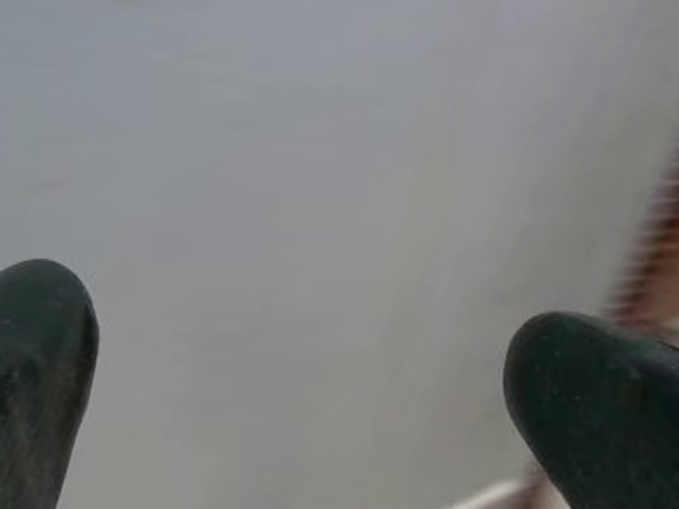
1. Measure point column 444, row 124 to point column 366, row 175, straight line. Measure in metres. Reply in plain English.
A straight line from point column 444, row 124 to point column 366, row 175 would be 0.071 m long.
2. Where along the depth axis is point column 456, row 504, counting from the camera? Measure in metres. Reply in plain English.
Measured from the camera, point column 456, row 504 is 0.922 m away.
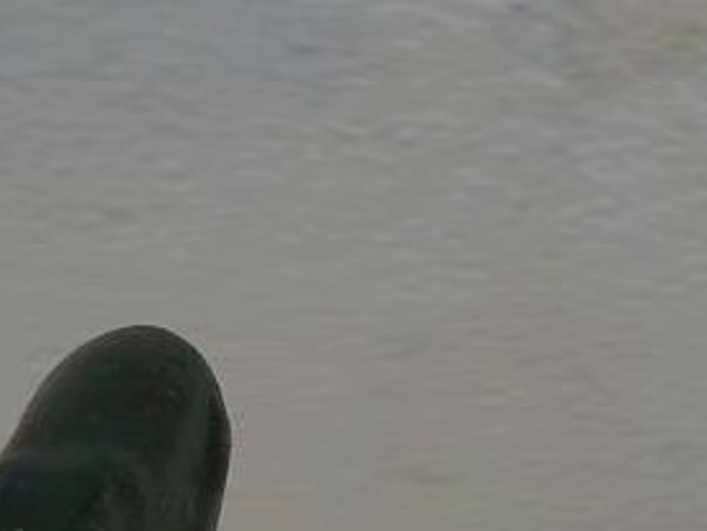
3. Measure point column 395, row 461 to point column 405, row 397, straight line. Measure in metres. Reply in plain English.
A straight line from point column 395, row 461 to point column 405, row 397 would be 0.018 m long.
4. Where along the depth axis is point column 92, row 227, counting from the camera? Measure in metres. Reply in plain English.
Measured from the camera, point column 92, row 227 is 0.182 m away.
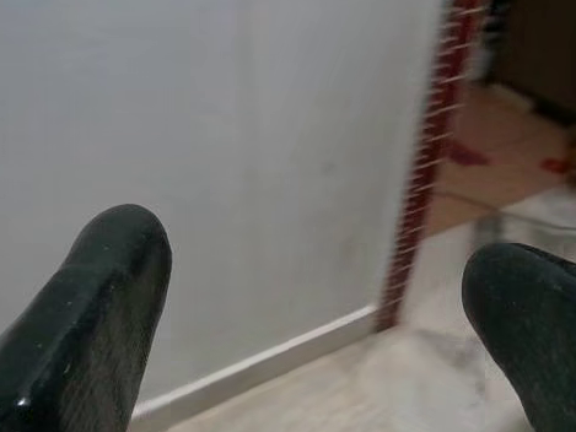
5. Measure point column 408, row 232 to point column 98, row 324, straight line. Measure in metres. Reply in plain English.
A straight line from point column 408, row 232 to point column 98, row 324 would be 0.896 m long.
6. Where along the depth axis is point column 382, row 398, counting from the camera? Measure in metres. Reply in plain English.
Measured from the camera, point column 382, row 398 is 0.967 m away.
